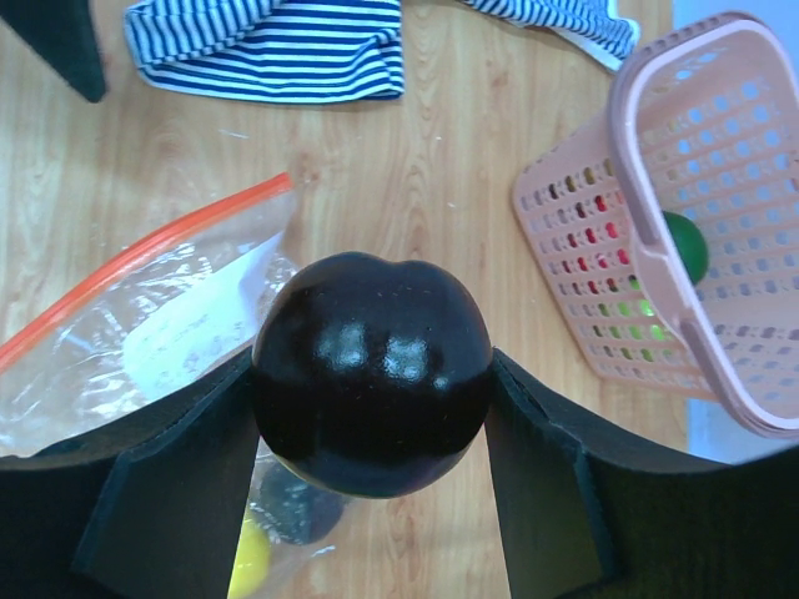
the dark purple-black fruit at 372,387 breadth (mm): 61
the pink basket at 692,140 distance from lens (mm): 457
